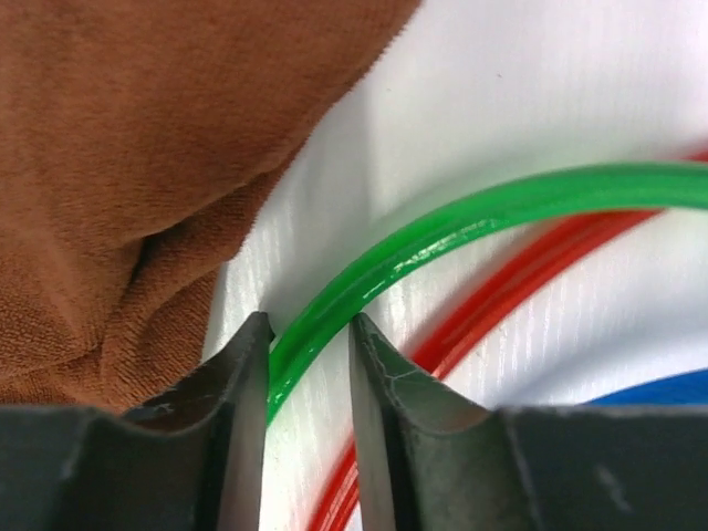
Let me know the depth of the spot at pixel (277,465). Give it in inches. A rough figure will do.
7 in.
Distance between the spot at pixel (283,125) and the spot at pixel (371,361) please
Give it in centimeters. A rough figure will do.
5 cm.
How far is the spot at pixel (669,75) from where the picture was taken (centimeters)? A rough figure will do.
15 cm.
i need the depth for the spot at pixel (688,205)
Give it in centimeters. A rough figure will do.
14 cm.
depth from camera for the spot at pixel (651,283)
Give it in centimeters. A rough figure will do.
16 cm.
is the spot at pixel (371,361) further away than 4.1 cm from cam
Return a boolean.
True
